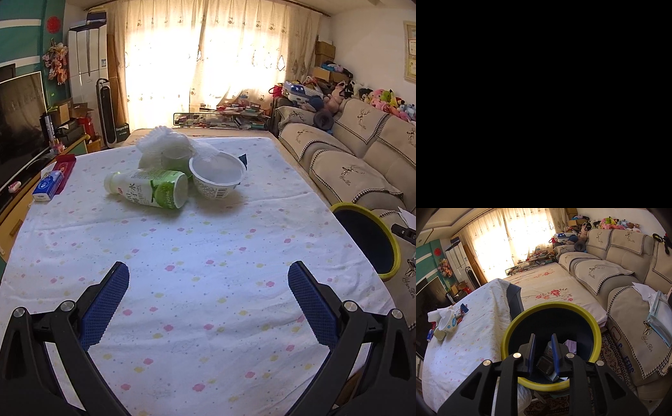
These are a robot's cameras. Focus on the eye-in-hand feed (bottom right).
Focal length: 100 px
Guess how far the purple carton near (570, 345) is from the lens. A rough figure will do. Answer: Approximately 31 cm.
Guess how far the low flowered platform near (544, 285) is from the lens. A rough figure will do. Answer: Approximately 143 cm.
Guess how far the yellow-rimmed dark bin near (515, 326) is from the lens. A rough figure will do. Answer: Approximately 27 cm.
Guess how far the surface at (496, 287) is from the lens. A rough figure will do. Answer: Approximately 37 cm.
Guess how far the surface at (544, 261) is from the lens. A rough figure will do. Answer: Approximately 219 cm.
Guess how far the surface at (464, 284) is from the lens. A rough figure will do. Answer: Approximately 179 cm.
